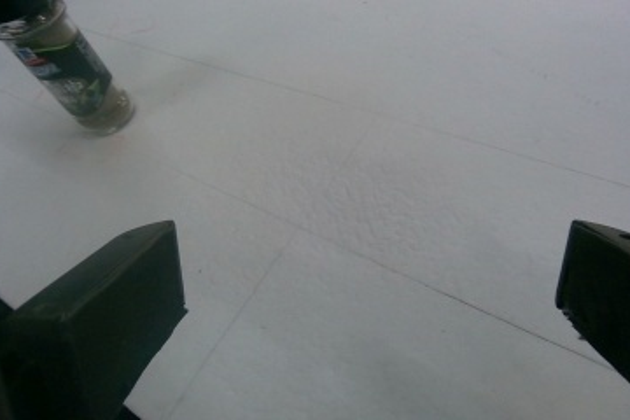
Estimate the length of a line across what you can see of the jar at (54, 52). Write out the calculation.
Physical size: about 3.7 cm
Endpoints: (33, 74), (77, 29)
Apparent size = sqrt((77 - 33)^2 + (74 - 29)^2) = 63 px
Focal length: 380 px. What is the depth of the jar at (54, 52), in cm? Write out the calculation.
Distance from the camera = focal length * physical size / apparent size = 380 * 3.7 / 63 = 22.3 cm
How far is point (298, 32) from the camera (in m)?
0.304
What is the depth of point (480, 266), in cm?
17.7
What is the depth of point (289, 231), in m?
0.201
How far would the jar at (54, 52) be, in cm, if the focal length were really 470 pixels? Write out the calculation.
Distance from the camera = focal length * physical size / apparent size = 470 * 3.7 / 63 = 27.6 cm
